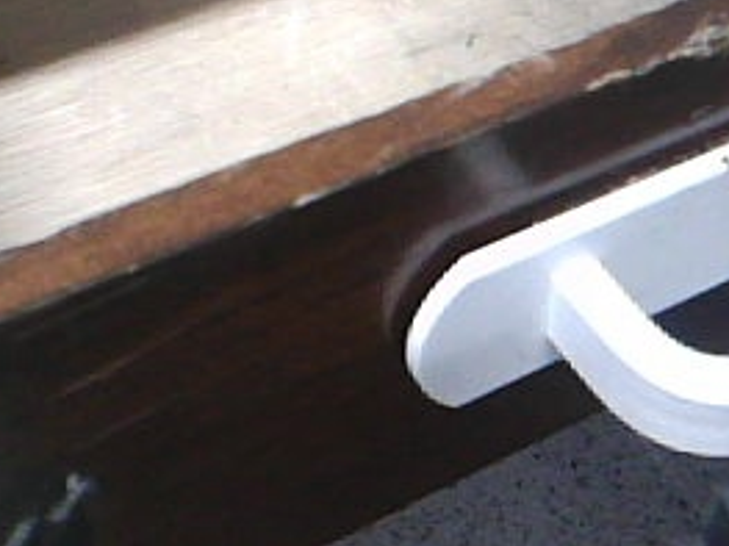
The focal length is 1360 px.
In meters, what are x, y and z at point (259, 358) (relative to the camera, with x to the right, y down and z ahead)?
(-0.013, 0.010, 0.169)

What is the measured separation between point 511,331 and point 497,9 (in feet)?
0.424

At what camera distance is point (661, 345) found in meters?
0.172

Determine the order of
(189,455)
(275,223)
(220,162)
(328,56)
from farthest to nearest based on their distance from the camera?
(328,56)
(220,162)
(189,455)
(275,223)

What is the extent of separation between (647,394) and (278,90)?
128mm

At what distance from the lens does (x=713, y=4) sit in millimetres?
178

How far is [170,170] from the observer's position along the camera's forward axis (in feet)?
0.850

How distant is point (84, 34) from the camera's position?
0.286 m

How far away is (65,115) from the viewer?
26.9 centimetres

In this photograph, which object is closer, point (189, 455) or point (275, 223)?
point (275, 223)

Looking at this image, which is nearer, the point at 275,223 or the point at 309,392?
the point at 275,223

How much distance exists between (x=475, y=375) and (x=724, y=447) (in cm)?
3.4

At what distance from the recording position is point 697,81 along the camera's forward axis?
0.176 metres

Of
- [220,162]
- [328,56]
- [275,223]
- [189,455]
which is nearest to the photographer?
[275,223]

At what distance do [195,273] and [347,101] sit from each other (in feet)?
0.416

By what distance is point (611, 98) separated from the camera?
0.171 meters

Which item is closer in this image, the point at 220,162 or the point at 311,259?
the point at 311,259

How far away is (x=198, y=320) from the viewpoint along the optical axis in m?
0.159

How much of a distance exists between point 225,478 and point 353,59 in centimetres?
12.4

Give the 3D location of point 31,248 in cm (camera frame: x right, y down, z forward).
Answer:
(-3.6, -0.3, 15.0)

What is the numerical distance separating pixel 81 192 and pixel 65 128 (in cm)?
1.9

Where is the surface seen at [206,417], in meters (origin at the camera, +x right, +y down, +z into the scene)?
(-0.020, 0.018, 0.172)

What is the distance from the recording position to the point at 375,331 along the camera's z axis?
0.578ft
